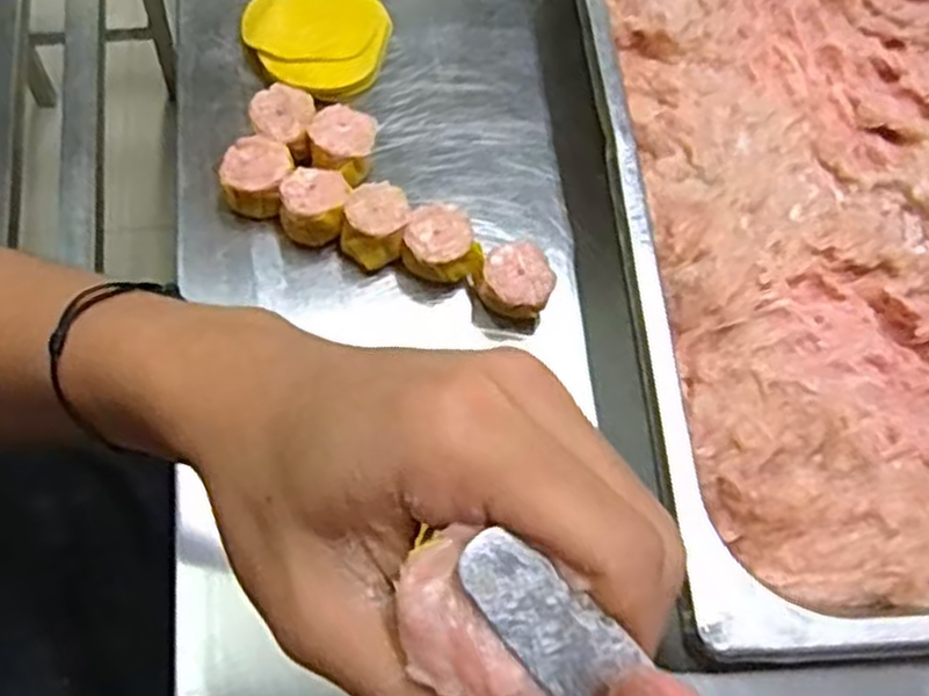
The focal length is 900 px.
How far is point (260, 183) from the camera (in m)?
0.48
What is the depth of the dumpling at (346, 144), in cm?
50.6
